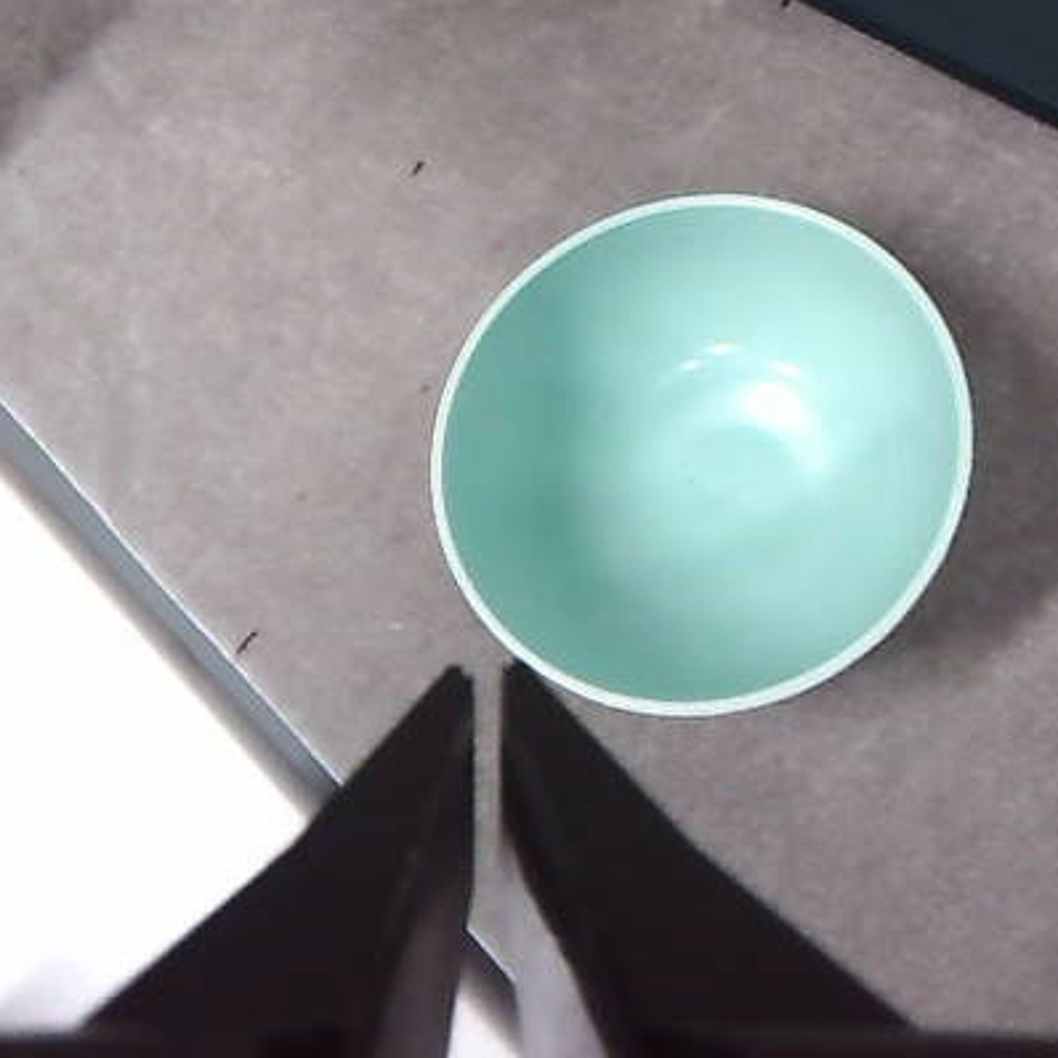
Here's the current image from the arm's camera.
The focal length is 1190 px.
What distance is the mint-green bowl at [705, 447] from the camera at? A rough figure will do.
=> 13 in
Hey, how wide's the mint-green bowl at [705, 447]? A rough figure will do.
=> 5 in
